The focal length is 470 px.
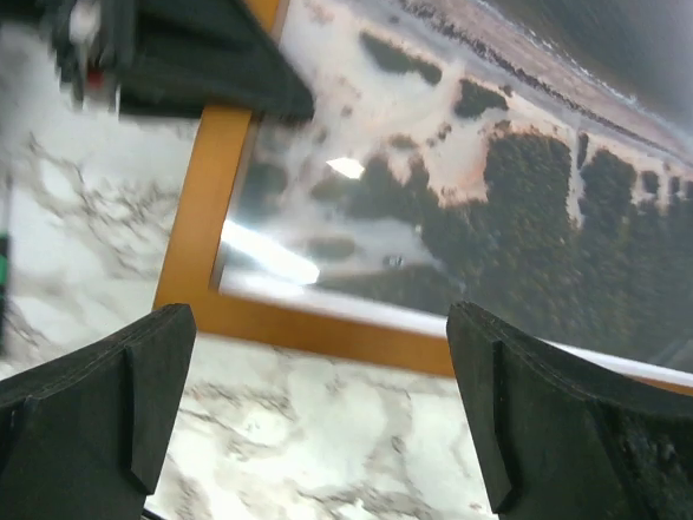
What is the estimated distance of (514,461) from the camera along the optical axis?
99mm

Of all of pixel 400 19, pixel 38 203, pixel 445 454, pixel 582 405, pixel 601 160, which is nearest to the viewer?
pixel 582 405

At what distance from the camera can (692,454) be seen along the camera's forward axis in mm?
51

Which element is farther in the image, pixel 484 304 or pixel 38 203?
pixel 38 203

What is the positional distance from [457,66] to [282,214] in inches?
5.14

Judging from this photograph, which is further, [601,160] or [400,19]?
[601,160]

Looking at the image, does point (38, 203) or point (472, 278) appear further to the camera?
point (38, 203)

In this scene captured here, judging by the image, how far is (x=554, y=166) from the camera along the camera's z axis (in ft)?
0.910

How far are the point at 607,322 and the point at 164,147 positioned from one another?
0.344 m

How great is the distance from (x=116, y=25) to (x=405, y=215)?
0.480ft

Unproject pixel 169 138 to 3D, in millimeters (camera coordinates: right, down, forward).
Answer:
(-145, -100, 375)

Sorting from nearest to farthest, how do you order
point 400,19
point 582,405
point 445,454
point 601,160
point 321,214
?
point 582,405, point 321,214, point 400,19, point 601,160, point 445,454

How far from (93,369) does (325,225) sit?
0.455 ft

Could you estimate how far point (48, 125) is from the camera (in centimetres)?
37.9

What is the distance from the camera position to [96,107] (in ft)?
1.236

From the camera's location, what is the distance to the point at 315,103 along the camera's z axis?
8.54 inches

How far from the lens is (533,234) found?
26.4 cm

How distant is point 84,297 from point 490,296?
1.003ft

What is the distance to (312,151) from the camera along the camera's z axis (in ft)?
0.706

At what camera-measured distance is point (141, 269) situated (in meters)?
0.362

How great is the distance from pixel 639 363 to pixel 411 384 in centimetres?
14.8

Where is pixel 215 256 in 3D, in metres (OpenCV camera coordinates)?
(-0.054, -0.001, 0.190)

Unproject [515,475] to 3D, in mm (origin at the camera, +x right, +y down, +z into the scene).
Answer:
(36, 46, 98)
